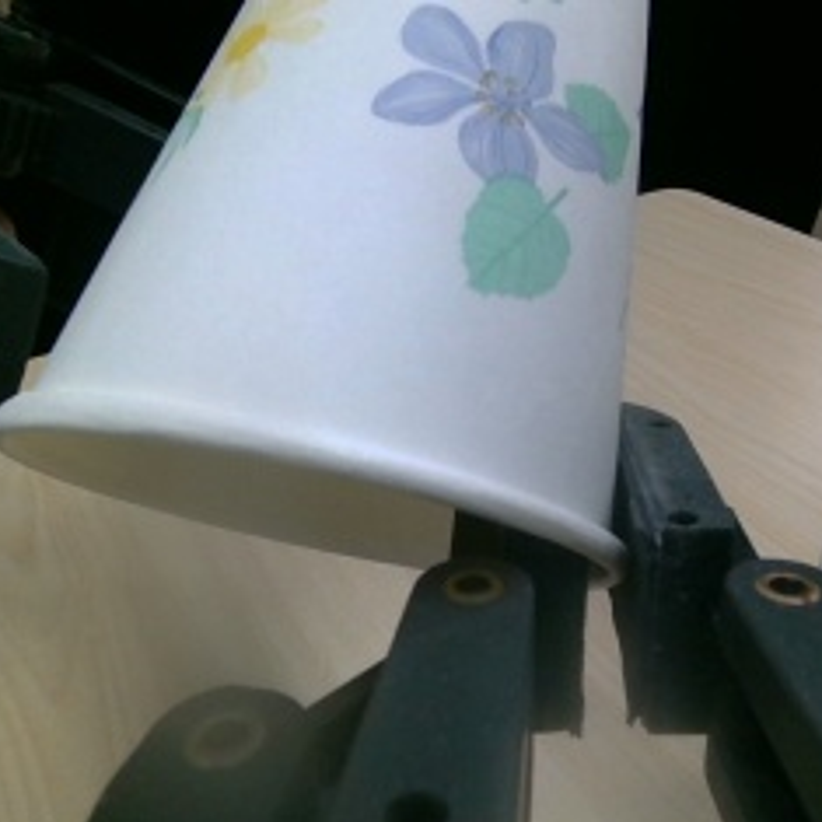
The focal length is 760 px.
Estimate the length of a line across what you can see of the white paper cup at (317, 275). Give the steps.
Actual size ≈ 5.7 cm
Opposite edges: (103, 265), (624, 290)
Size in the image = √((624 − 103)² + (290 − 265)²) = 522 px
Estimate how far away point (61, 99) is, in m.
0.158
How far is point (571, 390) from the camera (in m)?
0.081
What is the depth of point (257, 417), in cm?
6.5
